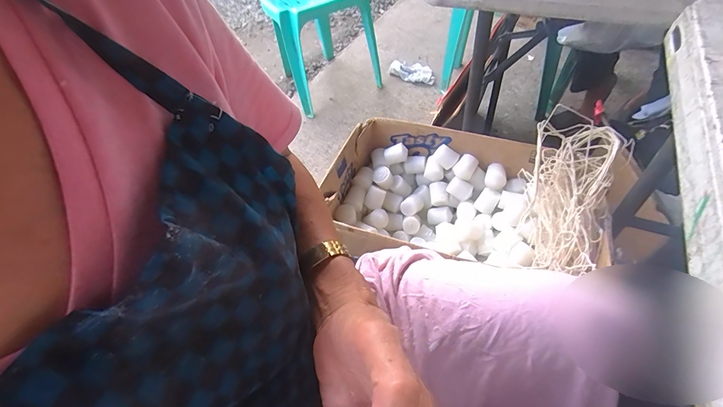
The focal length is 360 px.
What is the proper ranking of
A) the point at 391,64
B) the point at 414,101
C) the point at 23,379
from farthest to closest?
the point at 391,64, the point at 414,101, the point at 23,379

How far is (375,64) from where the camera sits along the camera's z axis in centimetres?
173.5

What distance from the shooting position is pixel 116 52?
0.146 m

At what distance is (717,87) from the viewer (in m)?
0.311

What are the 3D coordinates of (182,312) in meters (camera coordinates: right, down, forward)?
(-0.083, 0.050, 0.165)

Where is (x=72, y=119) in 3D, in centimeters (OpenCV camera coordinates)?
(-10.8, -3.2, 13.3)

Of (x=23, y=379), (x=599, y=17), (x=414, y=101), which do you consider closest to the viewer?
(x=23, y=379)

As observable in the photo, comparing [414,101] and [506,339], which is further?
[414,101]

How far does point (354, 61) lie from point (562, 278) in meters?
1.767

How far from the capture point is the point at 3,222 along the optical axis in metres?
0.115

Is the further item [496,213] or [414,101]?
[414,101]

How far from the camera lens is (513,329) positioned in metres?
0.310

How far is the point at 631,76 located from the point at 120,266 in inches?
78.66

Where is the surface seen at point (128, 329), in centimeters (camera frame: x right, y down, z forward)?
(-9.6, 5.2, 14.7)

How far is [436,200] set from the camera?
735 millimetres

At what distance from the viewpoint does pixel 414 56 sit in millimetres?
1933

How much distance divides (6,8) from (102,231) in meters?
0.083

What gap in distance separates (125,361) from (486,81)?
2.801 feet

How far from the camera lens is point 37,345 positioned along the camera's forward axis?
0.121m

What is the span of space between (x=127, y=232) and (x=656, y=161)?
60.5 centimetres

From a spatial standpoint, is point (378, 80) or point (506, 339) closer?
point (506, 339)

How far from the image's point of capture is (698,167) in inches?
10.96

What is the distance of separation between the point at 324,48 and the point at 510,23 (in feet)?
3.953
